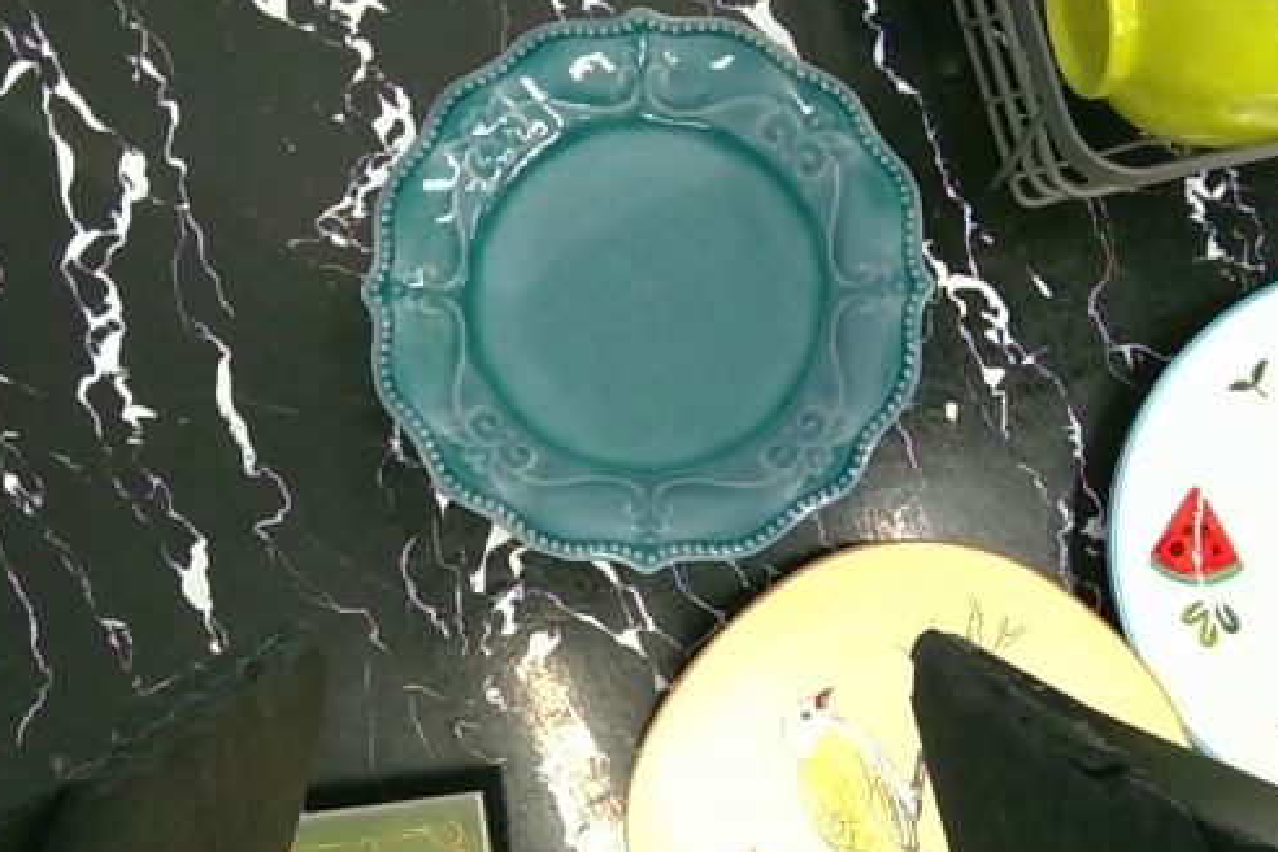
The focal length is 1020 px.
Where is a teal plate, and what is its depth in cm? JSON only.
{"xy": [650, 281], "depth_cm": 38.4}
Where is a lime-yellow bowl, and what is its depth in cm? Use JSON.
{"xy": [1216, 9], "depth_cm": 27.9}
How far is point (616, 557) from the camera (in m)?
0.364
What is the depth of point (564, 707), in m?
0.389
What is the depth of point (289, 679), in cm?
13.3
